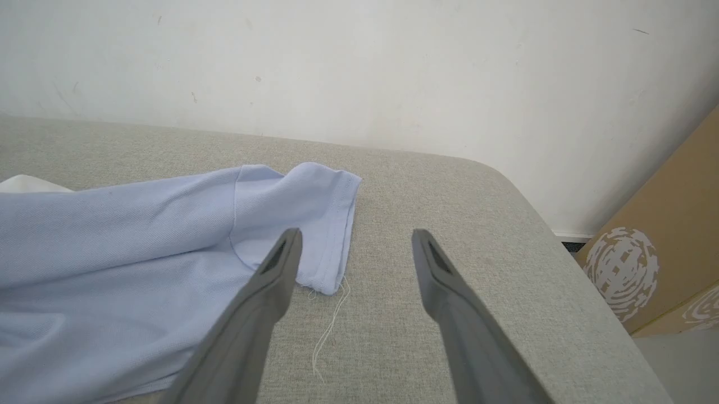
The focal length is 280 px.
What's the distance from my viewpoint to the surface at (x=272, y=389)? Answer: roughly 17.2 centimeters
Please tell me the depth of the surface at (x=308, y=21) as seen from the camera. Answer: roughly 44.9 centimeters
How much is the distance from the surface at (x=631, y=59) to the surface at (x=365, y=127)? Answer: roughly 50.7 centimeters
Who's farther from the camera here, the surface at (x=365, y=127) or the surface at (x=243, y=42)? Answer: the surface at (x=365, y=127)
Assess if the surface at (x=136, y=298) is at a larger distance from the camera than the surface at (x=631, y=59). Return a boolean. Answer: false
